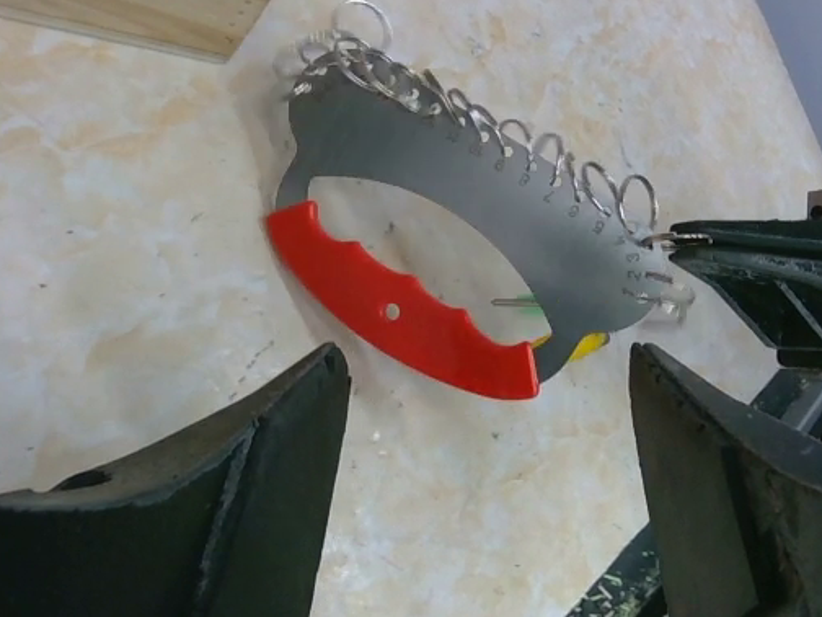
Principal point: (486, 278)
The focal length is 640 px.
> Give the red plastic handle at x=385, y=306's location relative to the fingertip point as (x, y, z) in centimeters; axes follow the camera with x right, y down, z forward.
(-3.7, -0.9, 8.1)
